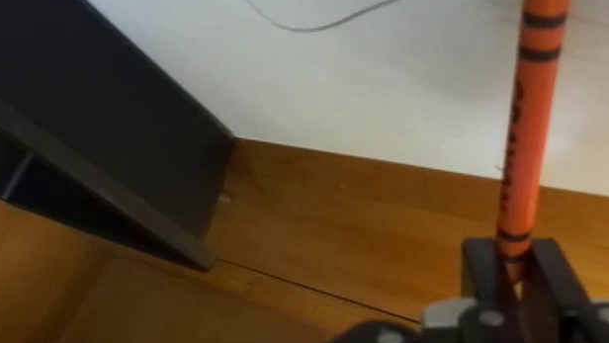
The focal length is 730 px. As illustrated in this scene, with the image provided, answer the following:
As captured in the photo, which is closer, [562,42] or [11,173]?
[562,42]

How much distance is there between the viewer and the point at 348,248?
0.350m

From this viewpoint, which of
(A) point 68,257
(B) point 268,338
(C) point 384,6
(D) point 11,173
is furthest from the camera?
(A) point 68,257

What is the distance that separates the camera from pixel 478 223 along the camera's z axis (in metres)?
0.244

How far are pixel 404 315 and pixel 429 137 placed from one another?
0.237m

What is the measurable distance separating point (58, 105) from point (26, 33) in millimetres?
22

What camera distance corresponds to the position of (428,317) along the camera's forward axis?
13.5 cm

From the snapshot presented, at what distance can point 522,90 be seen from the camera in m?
0.132

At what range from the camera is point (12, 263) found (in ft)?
2.124

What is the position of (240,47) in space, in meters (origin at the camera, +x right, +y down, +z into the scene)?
(-0.018, -0.036, 0.216)

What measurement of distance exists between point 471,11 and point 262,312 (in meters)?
0.439

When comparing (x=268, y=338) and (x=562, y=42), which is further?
(x=268, y=338)

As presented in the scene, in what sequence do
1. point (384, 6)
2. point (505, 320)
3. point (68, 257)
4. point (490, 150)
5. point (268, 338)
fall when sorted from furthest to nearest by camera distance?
point (68, 257) → point (268, 338) → point (490, 150) → point (384, 6) → point (505, 320)

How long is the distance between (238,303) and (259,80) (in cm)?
37.6

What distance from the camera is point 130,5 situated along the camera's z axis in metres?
0.226

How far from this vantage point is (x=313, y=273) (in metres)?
0.435

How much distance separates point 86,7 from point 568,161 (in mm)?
155

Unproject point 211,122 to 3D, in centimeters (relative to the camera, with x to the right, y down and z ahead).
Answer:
(-3.4, -1.8, 27.7)

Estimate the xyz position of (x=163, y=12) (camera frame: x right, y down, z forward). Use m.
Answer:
(-0.040, -0.046, 0.220)

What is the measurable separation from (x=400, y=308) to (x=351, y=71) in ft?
0.805

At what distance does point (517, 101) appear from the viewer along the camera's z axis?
5.29 inches

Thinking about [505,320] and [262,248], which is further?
[262,248]

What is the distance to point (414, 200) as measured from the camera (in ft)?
0.833
